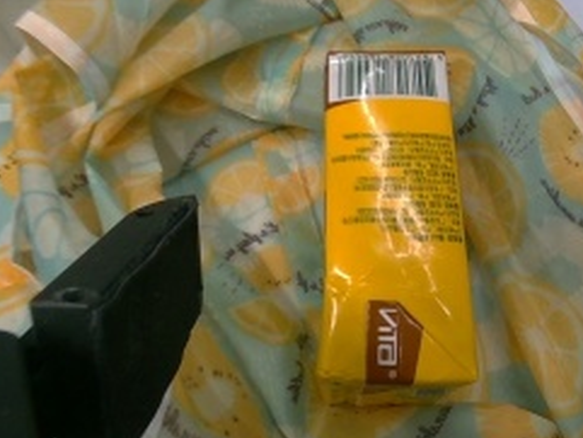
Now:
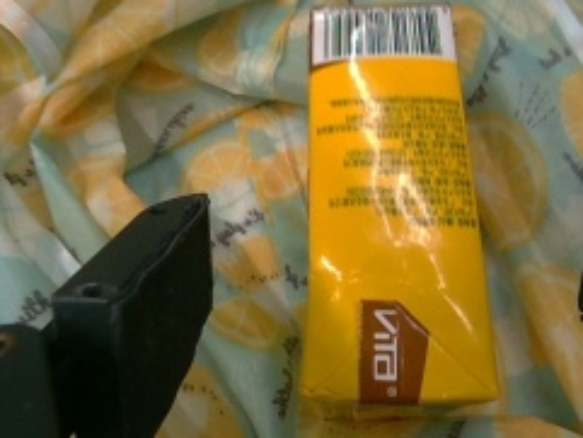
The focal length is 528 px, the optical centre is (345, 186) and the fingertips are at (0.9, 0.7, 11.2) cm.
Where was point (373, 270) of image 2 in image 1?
[378, 276]
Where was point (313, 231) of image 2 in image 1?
[328, 243]
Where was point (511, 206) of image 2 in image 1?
[495, 224]
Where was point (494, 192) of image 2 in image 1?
[481, 211]
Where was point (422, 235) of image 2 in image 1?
[418, 249]
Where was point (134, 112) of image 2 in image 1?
[165, 134]
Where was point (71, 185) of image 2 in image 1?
[117, 199]
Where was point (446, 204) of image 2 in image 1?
[438, 223]
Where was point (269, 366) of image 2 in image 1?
[284, 358]
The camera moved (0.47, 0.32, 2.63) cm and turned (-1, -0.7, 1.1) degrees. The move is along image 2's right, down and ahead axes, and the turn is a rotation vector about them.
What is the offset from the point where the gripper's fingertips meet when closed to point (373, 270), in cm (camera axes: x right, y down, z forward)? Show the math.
Same point in image 1: (378, 276)
Lens distortion: small
Corrected for the turn = (378, 276) rotated by (1, 0.7, -1.1) degrees = (386, 266)
Parallax in x = 386 - 373 = 13 px
Pixels from centre = 386 - 345 = 41 px
Depth = (focal length * move right - pixels from centre * move ahead) / parallax = (528 * 0.47 - 41 * 2.63) / 13 = (248.16 - 107.83) / 13 = 140.33 / 13 = 10.8 cm
Right of the camera = (x - centre x) * depth / focal length = (373 - 345) * 10.8 / 528 = 0.6 cm
Down from the camera = (y - centre y) * depth / focal length = (270 - 186) * 10.8 / 528 = 1.7 cm
Offset = (right, down, depth) - fingertips = (0.6, 1.7, 10.8) - (0.9, 0.7, 11.2) = (-0.3, 1.0, -0.4) cm
Between the fingers? yes
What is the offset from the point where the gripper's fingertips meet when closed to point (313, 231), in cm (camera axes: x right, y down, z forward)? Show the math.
Same point in image 1: (328, 243)
Lens distortion: small
Corrected for the turn = (328, 243) rotated by (1, 0.7, -1.1) degrees = (335, 234)
Parallax in x = 335 - 313 = 22 px
Pixels from centre = 335 - 345 = -10 px
Depth = (focal length * move right - pixels from centre * move ahead) / parallax = (528 * 0.47 - (-10) * 2.63) / 22 = (248.16 - (-26.3)) / 22 = 274.46 / 22 = 12.5 cm
Right of the camera = (x - centre x) * depth / focal length = (313 - 345) * 12.5 / 528 = -0.8 cm
Down from the camera = (y - centre y) * depth / focal length = (231 - 186) * 12.5 / 528 = 1.1 cm
Offset = (right, down, depth) - fingertips = (-0.8, 1.1, 12.5) - (0.9, 0.7, 11.2) = (-1.7, 0.4, 1.3) cm
Between the fingers? maybe
